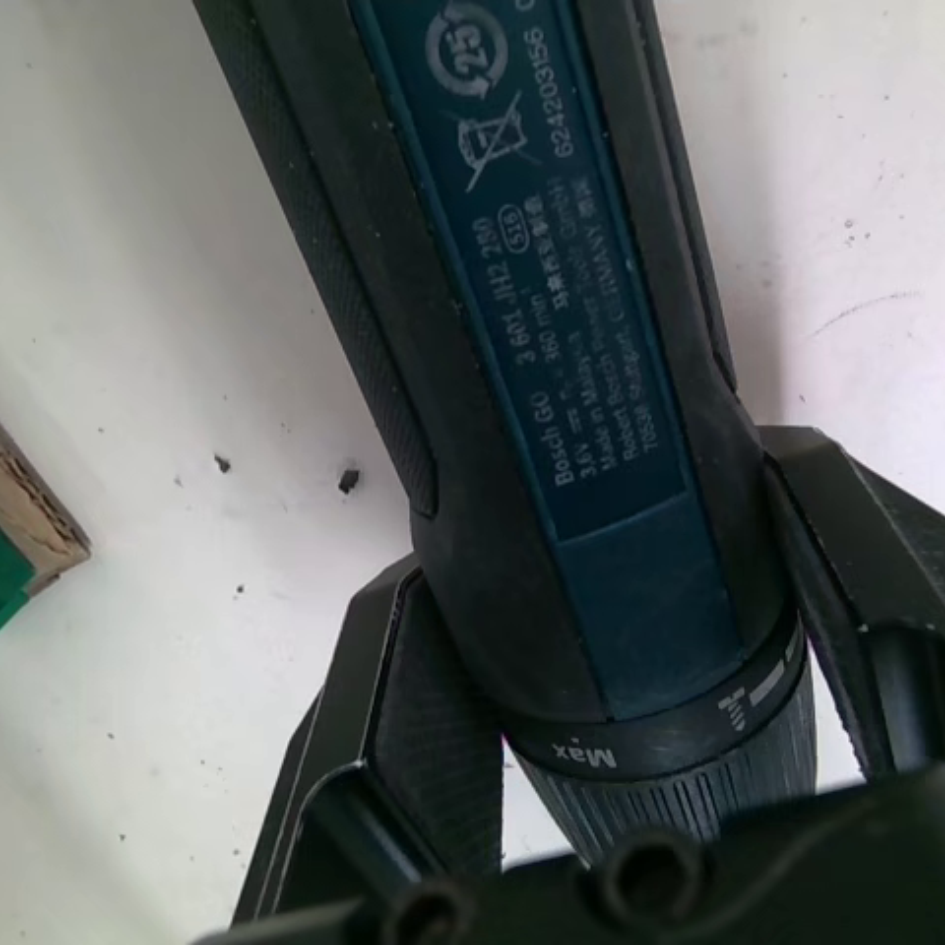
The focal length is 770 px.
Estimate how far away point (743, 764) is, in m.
0.084
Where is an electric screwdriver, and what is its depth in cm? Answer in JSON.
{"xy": [475, 162], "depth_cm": 5.9}
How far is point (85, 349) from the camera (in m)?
0.099
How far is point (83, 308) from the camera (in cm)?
9.5
